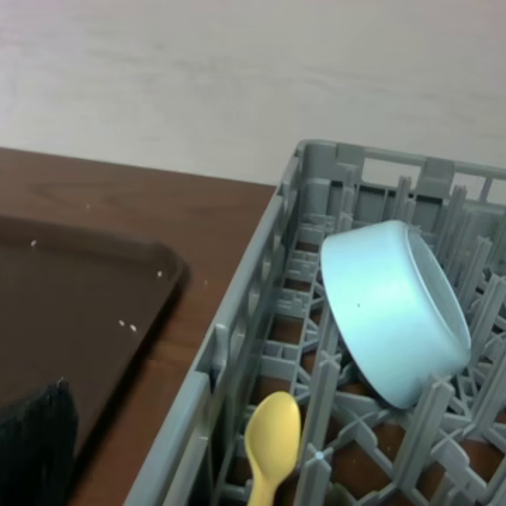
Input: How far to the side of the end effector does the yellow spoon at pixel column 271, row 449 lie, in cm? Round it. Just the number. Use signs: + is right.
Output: -1
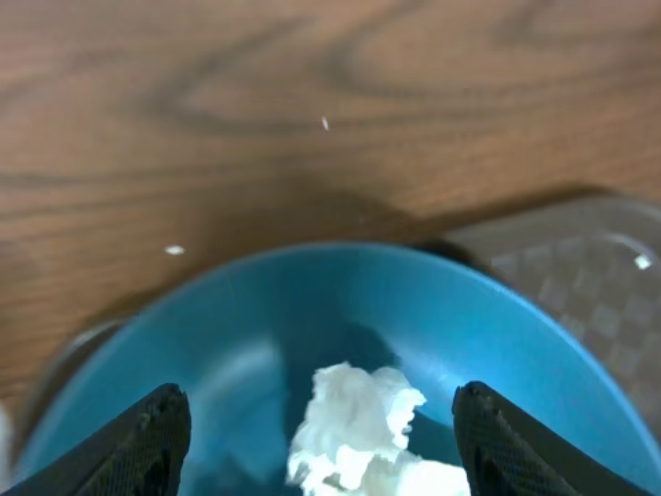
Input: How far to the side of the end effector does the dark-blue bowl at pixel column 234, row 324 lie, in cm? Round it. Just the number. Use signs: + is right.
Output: -3
